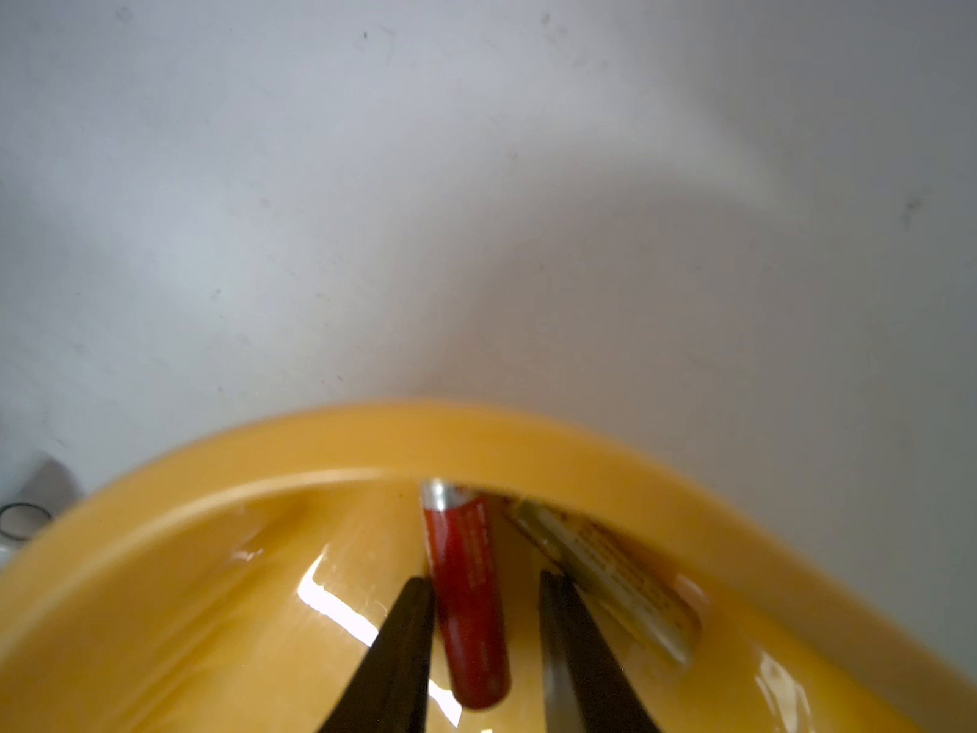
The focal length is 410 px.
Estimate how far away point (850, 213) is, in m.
0.090
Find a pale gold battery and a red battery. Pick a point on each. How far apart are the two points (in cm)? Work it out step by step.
Pale gold battery: at (612, 571), depth ≈ 8.6 cm
Red battery: at (466, 603), depth ≈ 8.4 cm
Offset across the image ≈ 3.1 cm
Depth offset = 8.6 − 8.4 = 0.2 cm
Total distance = √(offset across the image² + depth offset²) = √(3.1² + 0.2²) = 3.1 cm
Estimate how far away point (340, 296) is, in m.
0.092
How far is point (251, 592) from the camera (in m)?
0.099
